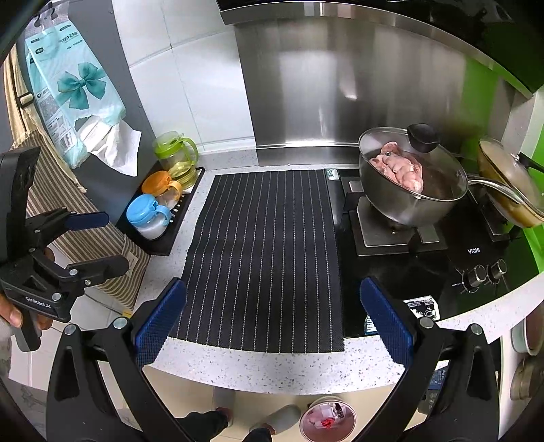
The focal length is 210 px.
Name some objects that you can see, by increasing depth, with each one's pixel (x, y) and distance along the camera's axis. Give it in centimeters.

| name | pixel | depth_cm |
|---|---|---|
| stainless steel pot | [446, 182] | 30.2 |
| raw meat | [402, 168] | 30.6 |
| black striped placemat | [260, 273] | 37.4 |
| blue lidded jar | [151, 219] | 41.4 |
| black tray | [163, 245] | 44.0 |

